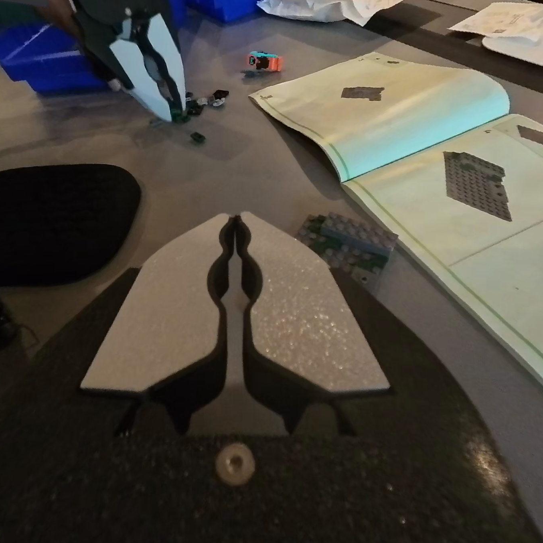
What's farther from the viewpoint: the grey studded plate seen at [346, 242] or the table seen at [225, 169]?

table

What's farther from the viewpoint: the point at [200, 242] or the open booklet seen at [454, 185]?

open booklet seen at [454, 185]

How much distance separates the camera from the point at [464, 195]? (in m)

0.253

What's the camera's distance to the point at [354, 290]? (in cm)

9.2

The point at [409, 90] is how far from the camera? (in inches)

12.1

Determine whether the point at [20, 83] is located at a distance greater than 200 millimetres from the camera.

yes

